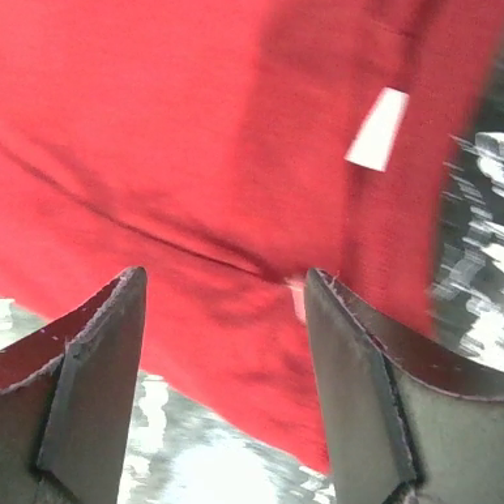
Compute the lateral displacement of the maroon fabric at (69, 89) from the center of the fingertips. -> left 0.070 meters
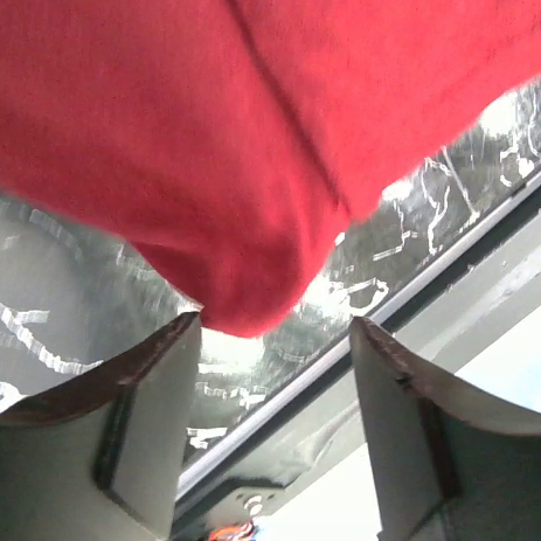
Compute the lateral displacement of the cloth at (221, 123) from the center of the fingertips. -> left 0.016 meters
